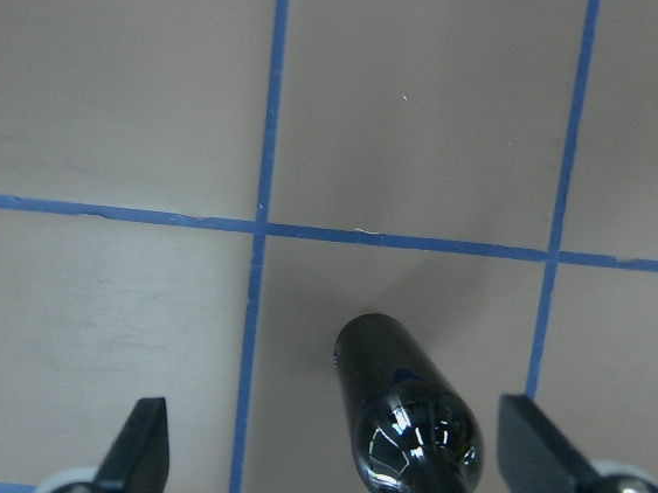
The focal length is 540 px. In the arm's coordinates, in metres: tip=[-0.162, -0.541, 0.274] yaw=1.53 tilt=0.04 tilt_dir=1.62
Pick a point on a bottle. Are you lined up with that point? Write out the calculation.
Bottle: at (415, 434)
Spot straight below the gripper: (289, 250)
Gap right in the picture ~ 0.059 m
Gap up in the picture ~ -0.074 m
Picture right, in the arm's axes = (cos(yaw), sin(yaw)) = (cos(1.53), sin(1.53)) = (0.041, 0.999)
Picture up, in the arm's axes = (-sin(yaw), cos(yaw)) = (-0.999, 0.041)
Move = gap right * picture right + gap up * picture up = 0.059 * (0.041, 0.999) + (-0.074) * (-0.999, 0.041) = (0.076, 0.056) m
New position = tip + move = (-0.162, -0.541) + (0.076, 0.056) = (-0.086, -0.485) m
Length of the move = sqrt(0.076**2 + 0.056**2) = 0.094 m
Lined up (within 0.02 m)? 0.094 >= 0.02, so no
